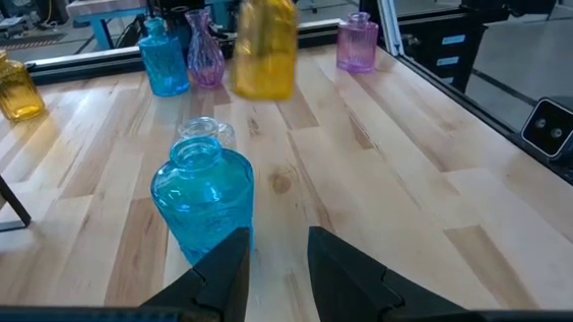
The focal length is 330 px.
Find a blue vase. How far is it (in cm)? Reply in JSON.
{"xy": [202, 198], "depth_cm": 20.5}
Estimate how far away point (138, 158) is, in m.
0.398
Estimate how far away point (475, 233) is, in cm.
26.1
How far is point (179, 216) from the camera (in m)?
0.208
